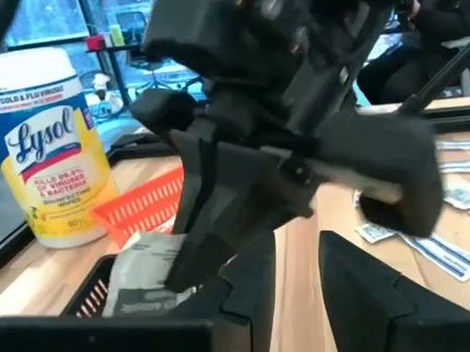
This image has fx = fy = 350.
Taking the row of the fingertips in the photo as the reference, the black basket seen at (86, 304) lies below it.
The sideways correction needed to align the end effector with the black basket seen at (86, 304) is 15.0cm left.
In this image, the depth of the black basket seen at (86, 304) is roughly 26.7cm.
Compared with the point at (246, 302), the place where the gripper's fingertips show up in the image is higher.
